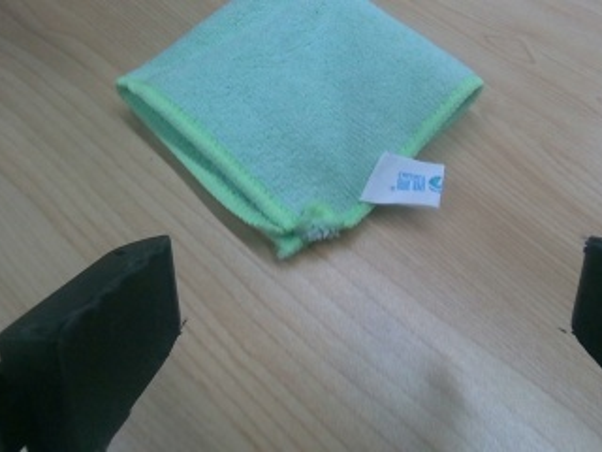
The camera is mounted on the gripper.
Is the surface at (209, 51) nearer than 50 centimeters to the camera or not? yes
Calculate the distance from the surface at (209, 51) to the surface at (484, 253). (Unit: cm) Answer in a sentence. The vector from the surface at (209, 51) to the surface at (484, 253) has a length of 15.4 centimeters.
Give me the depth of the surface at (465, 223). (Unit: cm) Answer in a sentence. Looking through the camera, the surface at (465, 223) is about 16.9 centimeters away.
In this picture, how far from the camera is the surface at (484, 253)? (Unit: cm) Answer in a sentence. Measured from the camera, the surface at (484, 253) is 16.2 centimeters away.
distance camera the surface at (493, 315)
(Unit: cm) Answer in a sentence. From the look of it, the surface at (493, 315) is 15.0 centimeters from the camera.
